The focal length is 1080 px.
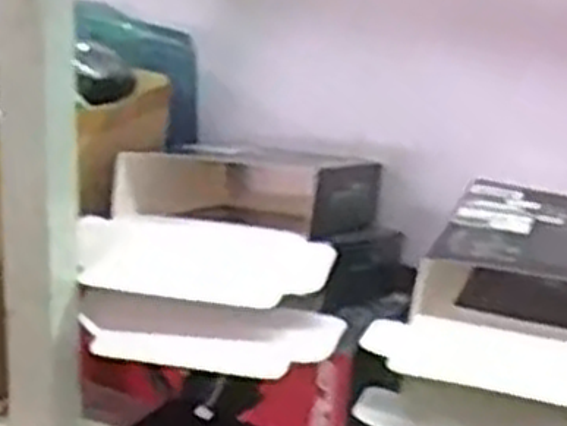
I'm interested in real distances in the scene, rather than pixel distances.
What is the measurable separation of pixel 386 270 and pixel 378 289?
1.8 centimetres

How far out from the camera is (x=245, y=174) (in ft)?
3.150

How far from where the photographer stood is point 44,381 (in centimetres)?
81.9

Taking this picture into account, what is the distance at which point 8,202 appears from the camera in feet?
2.524

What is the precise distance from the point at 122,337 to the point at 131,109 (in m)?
0.207

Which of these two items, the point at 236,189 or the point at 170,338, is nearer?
the point at 170,338

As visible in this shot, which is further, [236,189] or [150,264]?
[236,189]

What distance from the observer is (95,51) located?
0.952 metres

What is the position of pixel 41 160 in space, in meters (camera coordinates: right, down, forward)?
(-0.166, -0.036, 0.743)

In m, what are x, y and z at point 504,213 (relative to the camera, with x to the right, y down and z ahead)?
(0.174, 0.000, 0.855)

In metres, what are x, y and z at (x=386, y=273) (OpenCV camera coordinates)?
(0.091, 0.053, 0.961)

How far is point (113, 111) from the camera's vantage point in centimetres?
89.1

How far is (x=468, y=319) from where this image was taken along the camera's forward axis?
0.810 m

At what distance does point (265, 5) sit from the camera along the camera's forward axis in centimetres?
99.2

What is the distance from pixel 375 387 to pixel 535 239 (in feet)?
0.534

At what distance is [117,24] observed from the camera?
38.45 inches

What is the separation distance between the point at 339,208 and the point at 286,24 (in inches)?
8.67

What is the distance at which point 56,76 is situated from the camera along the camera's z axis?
0.736 m

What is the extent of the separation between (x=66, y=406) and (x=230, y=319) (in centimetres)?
16.1

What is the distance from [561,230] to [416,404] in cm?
17.3
